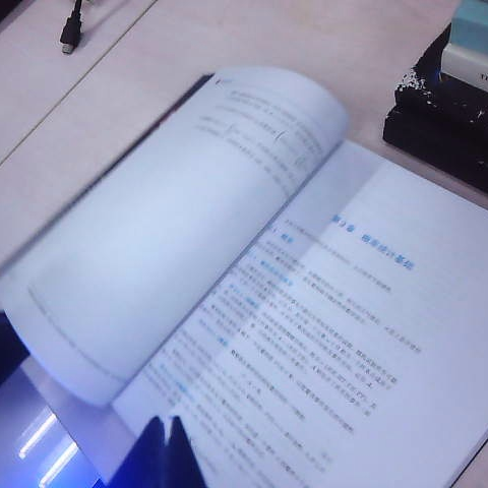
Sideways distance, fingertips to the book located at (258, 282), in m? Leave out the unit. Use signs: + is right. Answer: 0.037
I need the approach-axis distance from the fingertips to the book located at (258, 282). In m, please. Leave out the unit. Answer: 0.200
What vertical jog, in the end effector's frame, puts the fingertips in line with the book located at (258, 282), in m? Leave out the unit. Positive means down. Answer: 0.111
